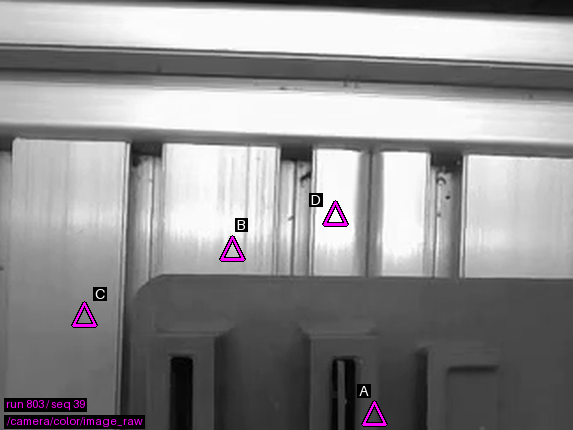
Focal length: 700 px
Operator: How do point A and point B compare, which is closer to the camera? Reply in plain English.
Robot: Pretty sure it's point A.
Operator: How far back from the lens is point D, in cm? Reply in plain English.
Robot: Looks like 18.8cm.
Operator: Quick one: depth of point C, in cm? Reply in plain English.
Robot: Roughly 18.4cm.
